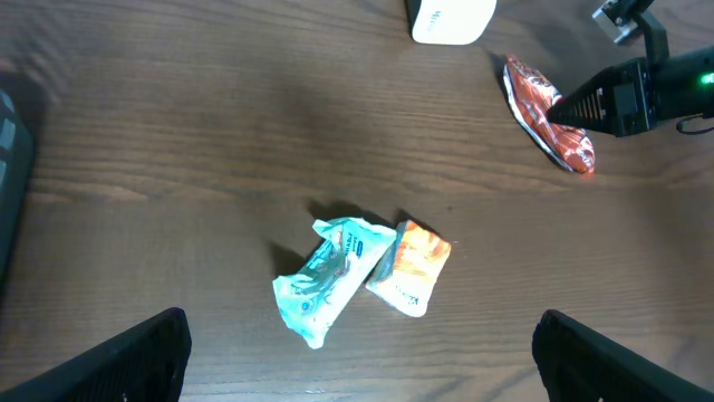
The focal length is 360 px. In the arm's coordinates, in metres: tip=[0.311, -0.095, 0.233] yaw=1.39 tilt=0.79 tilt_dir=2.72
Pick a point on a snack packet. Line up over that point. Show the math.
Snack packet: pixel (314, 292)
Where the gripper would land: (297, 318)
Offset right in the image ≈ 0.012 m
Offset up in the image ≈ 0.022 m
Image right, in the arm's axes = (cos(yaw), sin(yaw)) = (cos(1.39), sin(1.39)) = (0.180, 0.984)
Image up, in the arm's axes = (-sin(yaw), cos(yaw)) = (-0.984, 0.180)
Move = offset right · image right + offset up · image up = 0.012 · (0.180, 0.984) + 0.022 · (-0.984, 0.180) = (-0.019, 0.016) m
New position = tip + move = (0.311, -0.095) + (-0.019, 0.016) = (0.292, -0.079) m
Length of the move = √((-0.019)² + 0.016²) = 0.025 m
Lined up before the move (within 0.02 m)? 0.025 ≥ 0.02, so no
